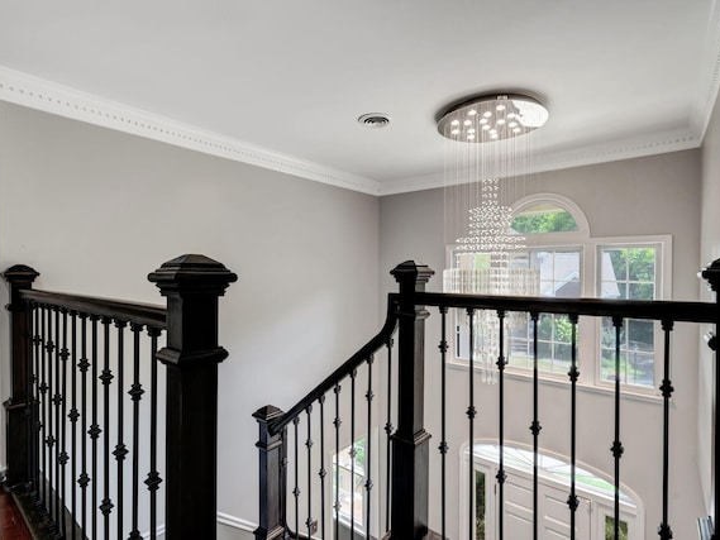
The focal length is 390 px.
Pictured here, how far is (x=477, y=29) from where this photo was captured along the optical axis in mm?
1879

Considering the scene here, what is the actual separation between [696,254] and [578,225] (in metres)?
0.94

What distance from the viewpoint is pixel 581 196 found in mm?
3687

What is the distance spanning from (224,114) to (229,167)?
679 millimetres

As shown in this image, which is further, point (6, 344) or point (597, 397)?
point (597, 397)

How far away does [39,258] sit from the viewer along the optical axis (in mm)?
2492

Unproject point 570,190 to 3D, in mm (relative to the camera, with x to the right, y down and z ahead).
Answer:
(2081, -790, 3751)

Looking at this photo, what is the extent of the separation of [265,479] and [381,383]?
3246 mm

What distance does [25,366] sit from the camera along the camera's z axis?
2.25 meters

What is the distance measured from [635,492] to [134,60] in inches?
203

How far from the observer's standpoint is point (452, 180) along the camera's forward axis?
4348 mm

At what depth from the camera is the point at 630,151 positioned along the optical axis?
337cm

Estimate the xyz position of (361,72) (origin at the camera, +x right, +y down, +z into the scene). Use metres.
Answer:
(0.01, -1.17, 2.29)

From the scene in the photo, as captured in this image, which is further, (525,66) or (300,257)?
(300,257)

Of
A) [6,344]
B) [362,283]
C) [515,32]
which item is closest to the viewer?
[515,32]

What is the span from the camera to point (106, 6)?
1.79 m

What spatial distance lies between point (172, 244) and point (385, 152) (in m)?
2.11

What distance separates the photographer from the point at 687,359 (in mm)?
3162

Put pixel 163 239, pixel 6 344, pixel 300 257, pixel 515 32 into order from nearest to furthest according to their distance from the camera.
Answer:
pixel 515 32 → pixel 6 344 → pixel 163 239 → pixel 300 257

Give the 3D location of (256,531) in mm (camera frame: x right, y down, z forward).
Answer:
(-588, 1492, 2224)

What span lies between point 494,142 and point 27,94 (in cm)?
324

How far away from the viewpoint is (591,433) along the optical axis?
143 inches

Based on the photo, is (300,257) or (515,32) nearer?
(515,32)
